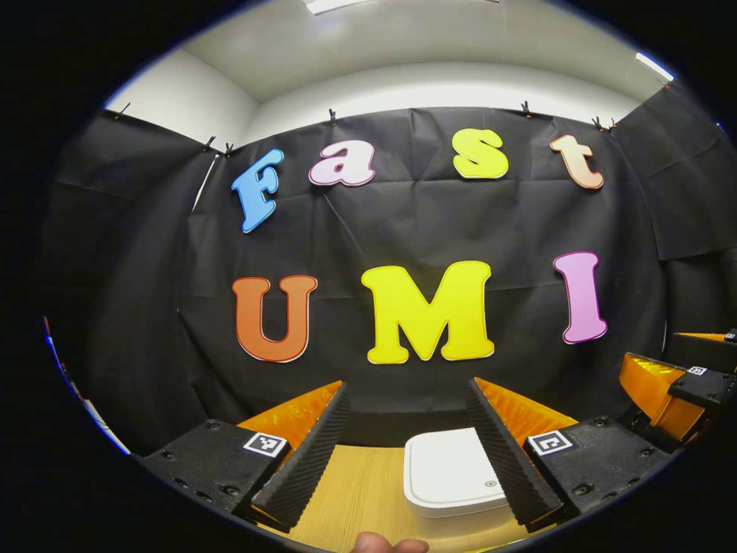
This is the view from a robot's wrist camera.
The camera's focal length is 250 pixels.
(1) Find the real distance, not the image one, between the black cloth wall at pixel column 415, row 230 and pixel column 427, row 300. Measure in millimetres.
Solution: 237mm
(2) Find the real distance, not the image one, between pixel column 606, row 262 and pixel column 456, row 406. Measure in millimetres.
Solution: 750mm
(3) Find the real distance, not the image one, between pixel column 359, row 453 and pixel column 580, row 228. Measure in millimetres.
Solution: 1104mm
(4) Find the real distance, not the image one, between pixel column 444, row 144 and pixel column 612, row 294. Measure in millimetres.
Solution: 864mm
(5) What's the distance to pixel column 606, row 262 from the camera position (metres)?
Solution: 0.538m
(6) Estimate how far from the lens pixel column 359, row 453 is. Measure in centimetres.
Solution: 58.0cm
